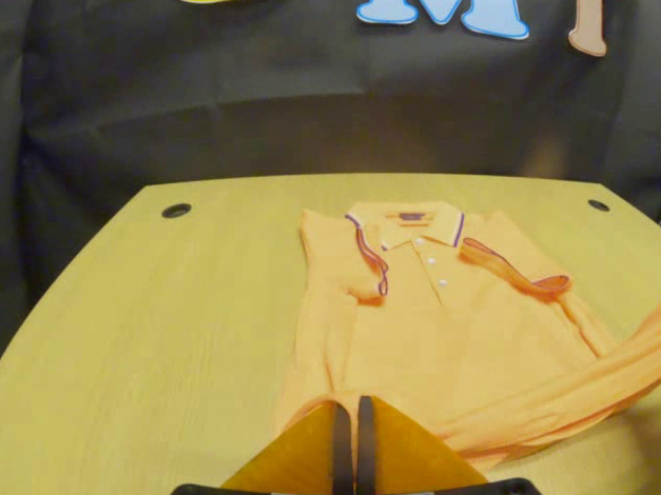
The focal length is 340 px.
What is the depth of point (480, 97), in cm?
60.7
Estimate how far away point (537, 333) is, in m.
0.31
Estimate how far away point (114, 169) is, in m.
0.67
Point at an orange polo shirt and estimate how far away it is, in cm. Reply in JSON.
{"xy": [448, 328], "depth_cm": 32.4}
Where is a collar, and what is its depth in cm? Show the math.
Location: (382, 219)
Edge pixels: (359, 226), (462, 225)
Size in pixels = √((462 − 359)² + (226 − 225)²) = 103 px
Actual size ≈ 15.5 cm
Depth = focal length × actual size / size in pixels = 340 × 15.5 / 103 = 51.2 cm
